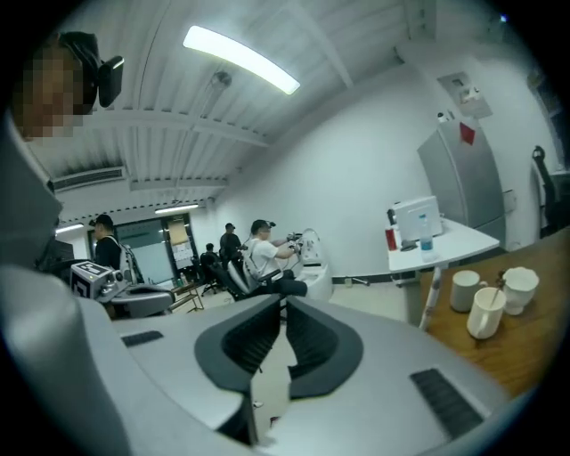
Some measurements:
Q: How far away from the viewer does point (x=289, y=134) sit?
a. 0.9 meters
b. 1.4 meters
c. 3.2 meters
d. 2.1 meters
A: d.
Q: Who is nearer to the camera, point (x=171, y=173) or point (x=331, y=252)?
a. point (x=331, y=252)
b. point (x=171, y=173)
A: a.
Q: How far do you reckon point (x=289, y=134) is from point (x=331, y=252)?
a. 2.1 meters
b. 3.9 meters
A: a.
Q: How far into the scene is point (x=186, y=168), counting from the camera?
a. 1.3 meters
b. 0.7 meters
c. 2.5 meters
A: c.
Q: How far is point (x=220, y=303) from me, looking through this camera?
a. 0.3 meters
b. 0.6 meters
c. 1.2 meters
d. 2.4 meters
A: d.
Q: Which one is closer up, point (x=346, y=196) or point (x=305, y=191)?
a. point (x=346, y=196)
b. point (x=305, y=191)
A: a.
